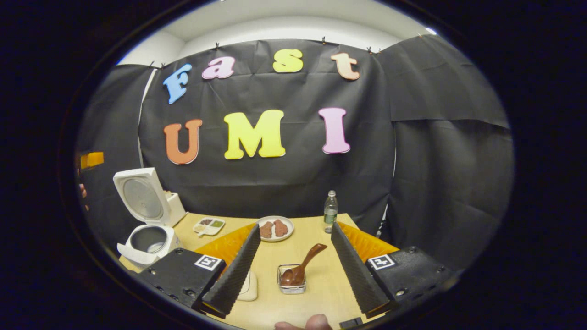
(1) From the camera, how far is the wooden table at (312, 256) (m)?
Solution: 0.312 meters.
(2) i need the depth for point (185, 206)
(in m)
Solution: 0.755 meters.
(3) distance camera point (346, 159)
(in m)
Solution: 0.841 meters.
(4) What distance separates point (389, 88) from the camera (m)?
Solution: 0.761 meters.
